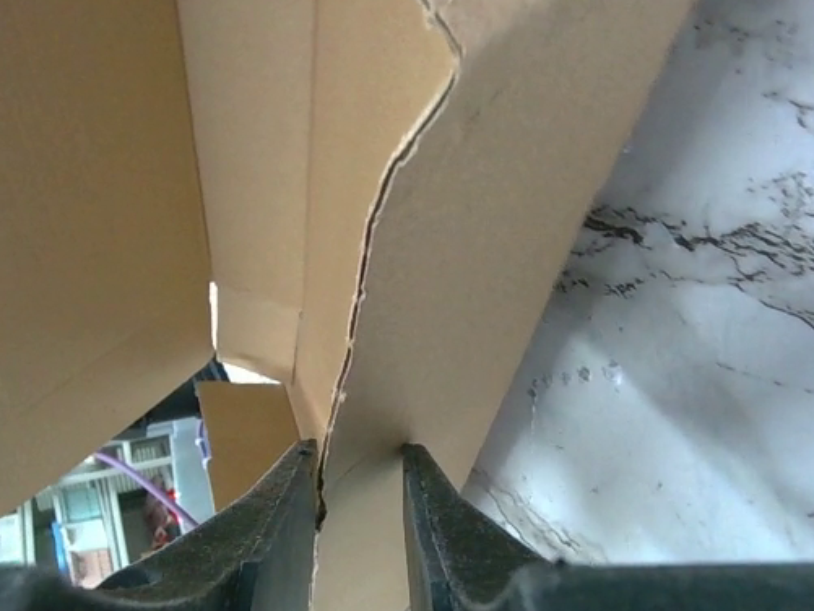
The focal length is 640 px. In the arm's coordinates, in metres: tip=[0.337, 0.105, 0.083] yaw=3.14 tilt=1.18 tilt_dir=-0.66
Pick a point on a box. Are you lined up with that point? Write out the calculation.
Box: pixel (64, 101)
Going straight down, the gripper lands at: (363, 457)
Error right in the picture ≈ -0.142 m
Error up in the picture ≈ 0.095 m
Picture right, in the arm's axes = (cos(yaw), sin(yaw)) = (cos(3.14), sin(3.14)) = (-1.000, 0.002)
Picture up, in the arm's axes = (-sin(yaw), cos(yaw)) = (-0.002, -1.000)
Move = error right × picture right + error up × picture up = -0.142 × (-1.000, 0.002) + 0.095 × (-0.002, -1.000) = (0.142, -0.095) m
New position = tip + move = (0.337, 0.105) + (0.142, -0.095) = (0.479, 0.010) m
Distance to move = √(0.142² + (-0.095)²) = 0.171 m
Lined up (within 0.02 m)? 0.171 ≥ 0.02, so no
